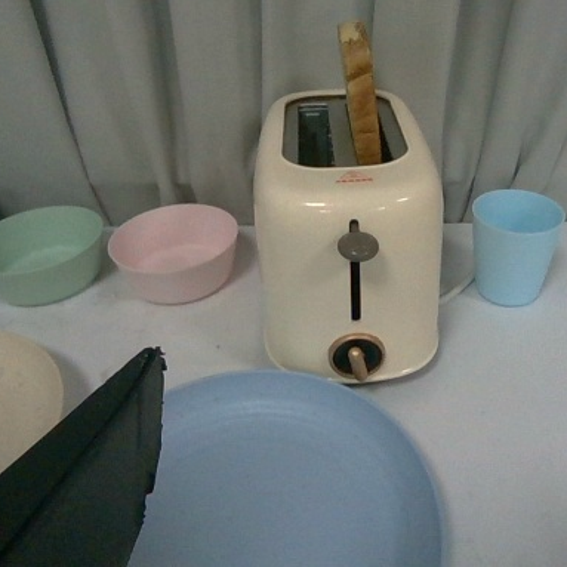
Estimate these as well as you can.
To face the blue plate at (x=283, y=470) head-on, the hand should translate 4 cm to the left and 25 cm down.
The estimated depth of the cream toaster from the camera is 35 cm.
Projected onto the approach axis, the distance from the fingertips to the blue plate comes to 17 cm.
